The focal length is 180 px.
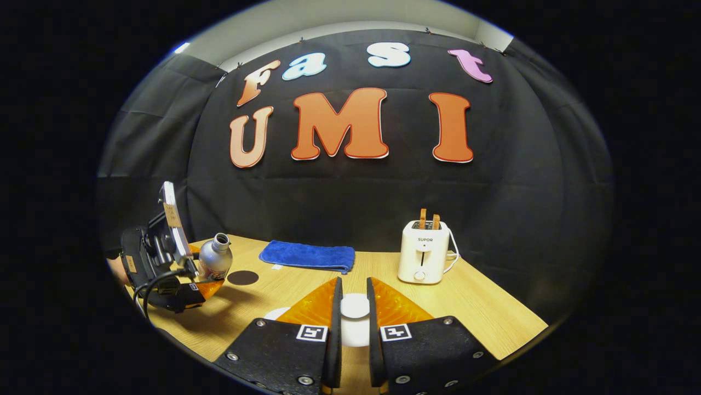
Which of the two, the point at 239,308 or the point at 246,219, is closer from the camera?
the point at 239,308

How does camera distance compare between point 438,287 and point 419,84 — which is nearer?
point 438,287

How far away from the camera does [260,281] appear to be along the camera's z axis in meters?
0.39

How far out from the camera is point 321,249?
2.085 ft

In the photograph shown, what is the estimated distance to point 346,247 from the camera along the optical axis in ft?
2.17

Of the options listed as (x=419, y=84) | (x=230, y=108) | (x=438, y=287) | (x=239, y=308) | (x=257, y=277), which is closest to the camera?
(x=239, y=308)

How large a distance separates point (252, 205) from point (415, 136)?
2.435ft

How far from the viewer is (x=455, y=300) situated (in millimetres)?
289

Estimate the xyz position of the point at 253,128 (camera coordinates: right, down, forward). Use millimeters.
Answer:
(-456, -386, 650)

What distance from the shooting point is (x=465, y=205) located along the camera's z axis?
1.733 feet

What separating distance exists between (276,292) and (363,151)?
1.821 feet

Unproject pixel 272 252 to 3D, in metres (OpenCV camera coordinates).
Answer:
(-0.297, 0.212, 0.580)

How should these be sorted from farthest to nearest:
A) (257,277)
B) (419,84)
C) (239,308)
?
(419,84), (257,277), (239,308)

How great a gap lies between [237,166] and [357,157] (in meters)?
0.58

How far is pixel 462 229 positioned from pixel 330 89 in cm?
79.5

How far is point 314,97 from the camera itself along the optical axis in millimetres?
572

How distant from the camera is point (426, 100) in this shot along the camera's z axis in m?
0.48

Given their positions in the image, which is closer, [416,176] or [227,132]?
[416,176]

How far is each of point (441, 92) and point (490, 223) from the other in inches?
22.79

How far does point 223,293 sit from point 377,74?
94.8 centimetres

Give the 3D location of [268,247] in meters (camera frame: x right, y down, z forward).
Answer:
(-0.328, 0.202, 0.605)

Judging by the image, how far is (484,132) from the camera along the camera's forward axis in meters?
0.44

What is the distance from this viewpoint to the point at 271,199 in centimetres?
68.8
